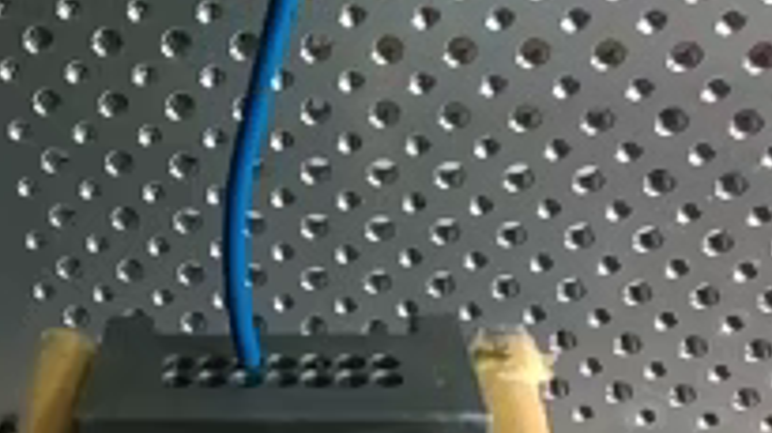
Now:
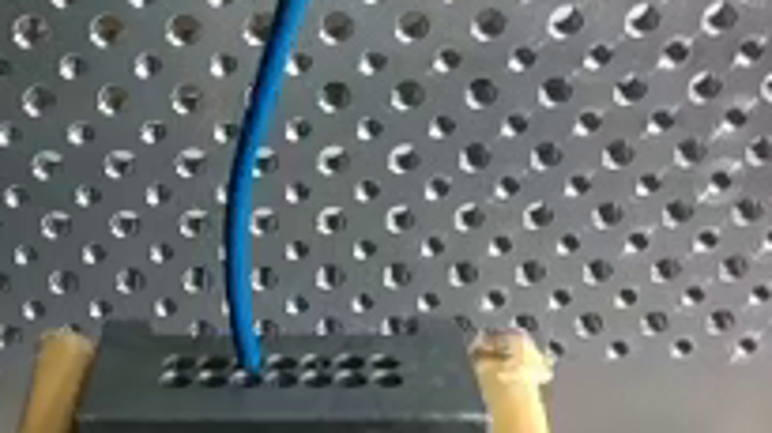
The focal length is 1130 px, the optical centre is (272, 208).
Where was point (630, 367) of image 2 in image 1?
out of view
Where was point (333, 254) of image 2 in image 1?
[632, 323]
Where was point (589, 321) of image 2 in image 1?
out of view
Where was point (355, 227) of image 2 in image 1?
[658, 300]
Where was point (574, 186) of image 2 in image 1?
out of view
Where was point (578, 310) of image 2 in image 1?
out of view
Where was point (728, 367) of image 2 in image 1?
out of view
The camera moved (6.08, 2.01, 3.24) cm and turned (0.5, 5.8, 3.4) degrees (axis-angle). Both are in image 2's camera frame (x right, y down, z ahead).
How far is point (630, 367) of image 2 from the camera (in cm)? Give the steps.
In image 1: out of view, so can't triangulate
Estimated depth: about 35.9 cm
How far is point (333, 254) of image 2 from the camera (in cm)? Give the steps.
In image 1: (632, 323)
Lens distortion: small
With the camera's turn undone = (632, 323) rotated by (-0.5, -5.8, -3.4) degrees = (516, 312)
Shift in x = 516 - 333 = 183 px
Pixels from centre = 516 - 272 = 244 px
Depth = (focal length * move right - pixels from centre * move ahead) / shift = (1130 * 6.08 - 244 * 3.24) / 183 = (6870.4 - 790.56) / 183 = 6079.84 / 183 = 33.2 cm
